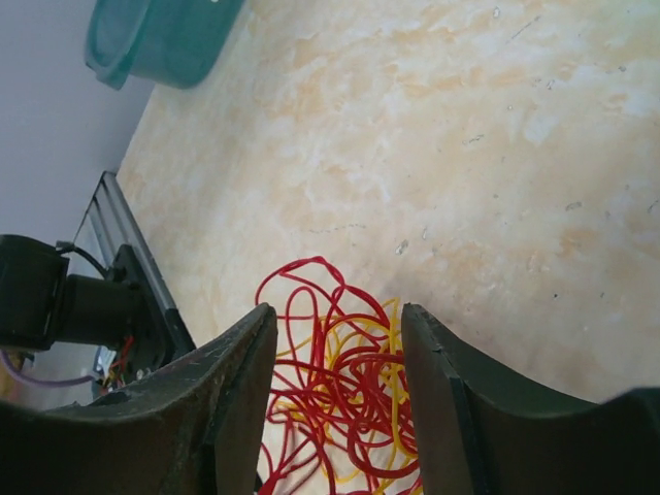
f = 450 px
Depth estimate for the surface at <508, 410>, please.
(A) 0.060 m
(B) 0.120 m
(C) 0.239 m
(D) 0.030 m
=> A
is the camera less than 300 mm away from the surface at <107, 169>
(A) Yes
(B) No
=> B
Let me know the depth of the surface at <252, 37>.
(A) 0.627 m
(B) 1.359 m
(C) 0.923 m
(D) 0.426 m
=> D
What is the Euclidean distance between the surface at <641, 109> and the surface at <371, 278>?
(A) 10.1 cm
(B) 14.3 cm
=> B
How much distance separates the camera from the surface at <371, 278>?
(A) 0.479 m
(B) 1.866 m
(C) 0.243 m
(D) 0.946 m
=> C
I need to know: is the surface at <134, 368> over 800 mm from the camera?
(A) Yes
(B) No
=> B
